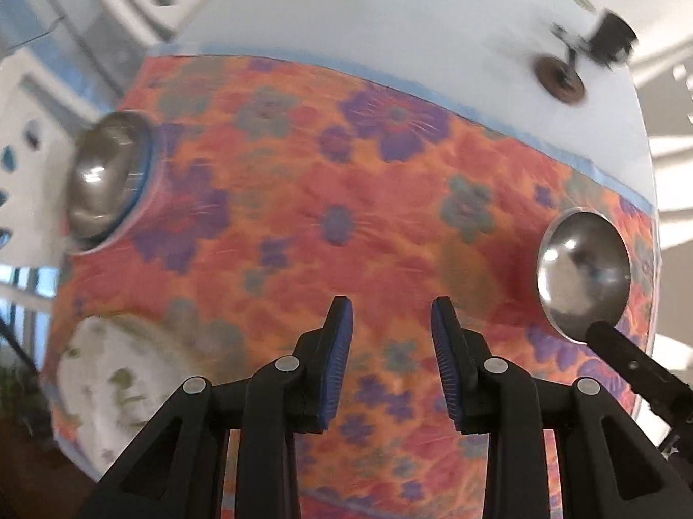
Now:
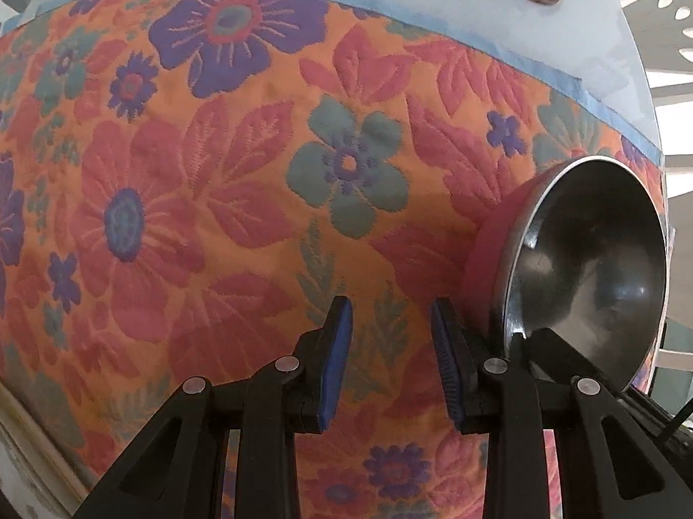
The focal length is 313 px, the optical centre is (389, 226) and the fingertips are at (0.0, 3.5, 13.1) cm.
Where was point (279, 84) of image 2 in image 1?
[431, 162]
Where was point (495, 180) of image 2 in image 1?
[537, 221]
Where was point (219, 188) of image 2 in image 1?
[401, 213]
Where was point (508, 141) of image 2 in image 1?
[545, 201]
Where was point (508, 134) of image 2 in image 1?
[545, 197]
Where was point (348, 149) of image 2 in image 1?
[467, 201]
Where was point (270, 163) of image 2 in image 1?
[429, 203]
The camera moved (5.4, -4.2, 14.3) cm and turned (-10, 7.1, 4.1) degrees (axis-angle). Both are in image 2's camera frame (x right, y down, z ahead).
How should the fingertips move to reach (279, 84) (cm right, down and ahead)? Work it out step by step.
Match in image 1: (431, 162)
Lens distortion: too large to triangulate
Depth by eye ≈ 14.1 cm
Right of the camera ≈ -5.6 cm
Down from the camera ≈ -7.2 cm
From the fingertips = (right, down, depth) - fingertips = (-5.6, -7.2, 14.1) - (0.0, 3.5, 13.1) = (-5.6, -10.7, 1.0) cm
If I closed now, would that point be between the fingertips? no
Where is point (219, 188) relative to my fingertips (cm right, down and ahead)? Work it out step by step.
Match in image 1: (401, 213)
Lens distortion: too large to triangulate
Depth by eye ≈ 13.0 cm
Right of the camera ≈ -7.9 cm
Down from the camera ≈ -1.8 cm
From the fingertips = (right, down, depth) - fingertips = (-7.9, -1.8, 13.0) - (0.0, 3.5, 13.1) = (-7.9, -5.3, -0.1) cm
If I closed now, would that point be between the fingertips? no
